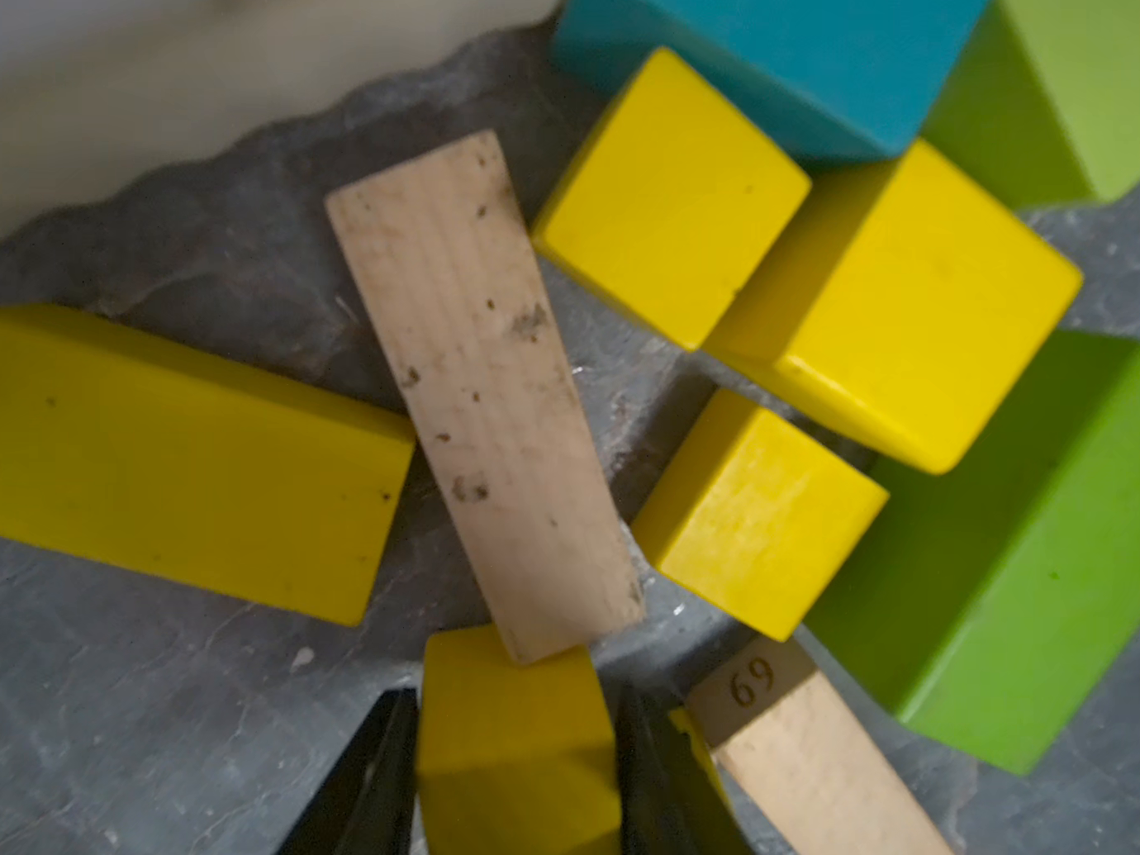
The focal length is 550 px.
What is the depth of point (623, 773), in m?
0.087
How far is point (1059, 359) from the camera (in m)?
0.080
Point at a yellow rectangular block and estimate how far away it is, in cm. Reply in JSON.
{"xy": [138, 454], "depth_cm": 7.7}
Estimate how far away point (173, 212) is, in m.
0.084
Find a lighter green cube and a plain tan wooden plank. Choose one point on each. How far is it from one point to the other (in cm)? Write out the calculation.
Lighter green cube: pixel (1014, 564), depth: about 7.9 cm
Plain tan wooden plank: pixel (430, 227), depth: about 7.5 cm
Difference in the image plane: about 9.4 cm
Depth difference = 7.9 - 7.5 = 0.4 cm
Total distance = sqrt(difference in the image plane^2 + depth difference^2) = sqrt(9.4^2 + 0.4^2) = 9.4 cm
